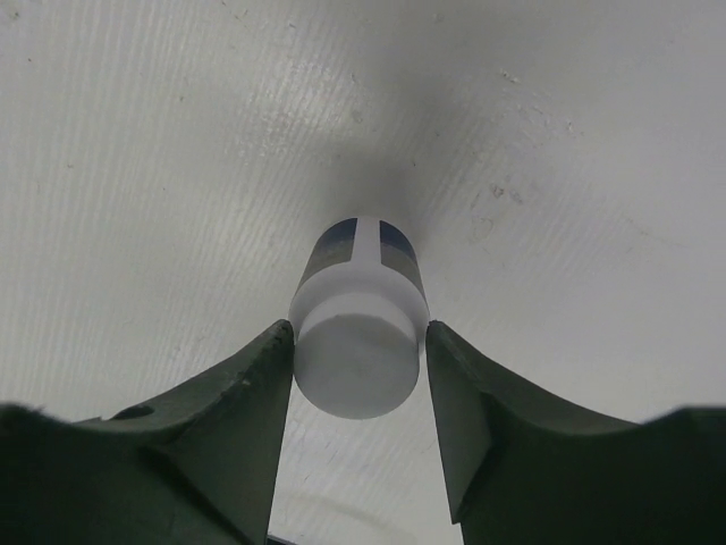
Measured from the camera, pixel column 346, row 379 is 5.4 inches away.
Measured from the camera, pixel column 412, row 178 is 7.8 inches away.
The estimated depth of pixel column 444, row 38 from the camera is 6.9 inches.
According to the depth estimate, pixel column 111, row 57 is 7.2 inches from the camera.
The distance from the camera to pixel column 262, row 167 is 7.8 inches.
